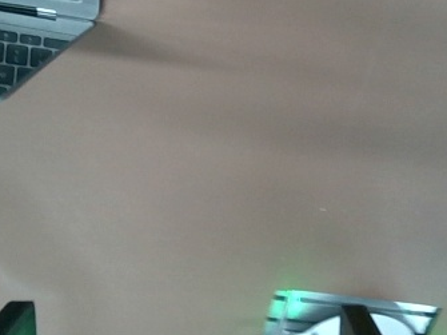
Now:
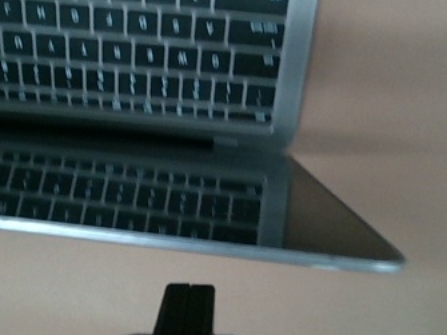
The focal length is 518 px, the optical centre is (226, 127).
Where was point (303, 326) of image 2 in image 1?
[130, 172]
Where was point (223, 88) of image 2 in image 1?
out of view
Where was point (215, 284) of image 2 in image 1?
[56, 133]
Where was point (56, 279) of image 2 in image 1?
out of view
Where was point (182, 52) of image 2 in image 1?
out of view
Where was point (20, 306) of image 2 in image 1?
out of view
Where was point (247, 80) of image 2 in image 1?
out of view
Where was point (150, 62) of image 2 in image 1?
out of view
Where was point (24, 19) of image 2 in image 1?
out of view
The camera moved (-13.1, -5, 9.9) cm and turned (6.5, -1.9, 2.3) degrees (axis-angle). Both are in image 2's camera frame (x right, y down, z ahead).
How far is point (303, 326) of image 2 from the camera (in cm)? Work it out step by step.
In image 1: (130, 172)
Lens distortion: small
Without the rotation = (130, 172) rotated by (-6.5, 1.9, -2.3) degrees = (149, 235)
Shift in x = 149 − 303 = -154 px
Pixels from centre = 149 − 226 = -77 px
Depth = (focal length × move right − pixels from centre × move ahead) / shift = (518 × (-13.1) − (-77) × 9.9) / (-154) = (-6785.8 − (-762.3)) / (-154) = -6023.5 / (-154) = 39.1 cm
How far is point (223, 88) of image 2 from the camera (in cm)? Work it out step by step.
In image 1: out of view, so can't triangulate
Depth ≈ 30.6 cm
